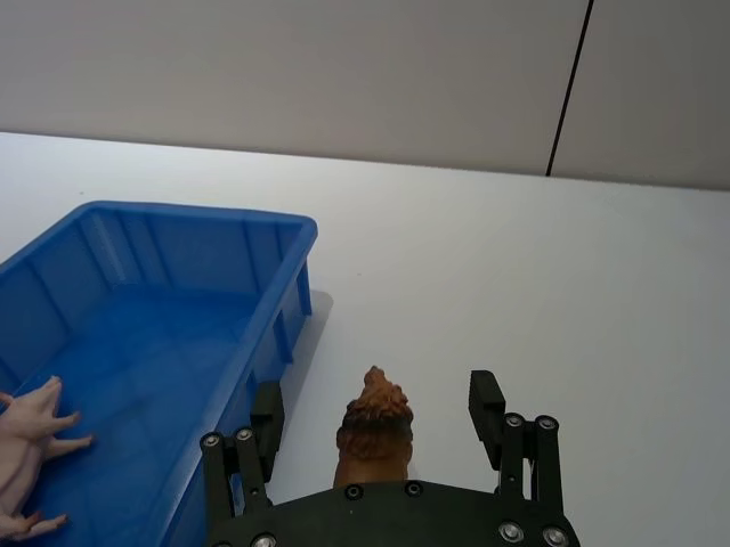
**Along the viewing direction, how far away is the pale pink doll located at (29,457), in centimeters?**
22.1 cm.

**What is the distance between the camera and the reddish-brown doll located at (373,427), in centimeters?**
18.8 cm.

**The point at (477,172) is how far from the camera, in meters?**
0.512 m.

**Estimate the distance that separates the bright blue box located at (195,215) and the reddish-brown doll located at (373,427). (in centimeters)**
20.3 cm.

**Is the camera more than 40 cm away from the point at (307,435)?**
Nope.

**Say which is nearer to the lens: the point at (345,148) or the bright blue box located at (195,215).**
The bright blue box located at (195,215).

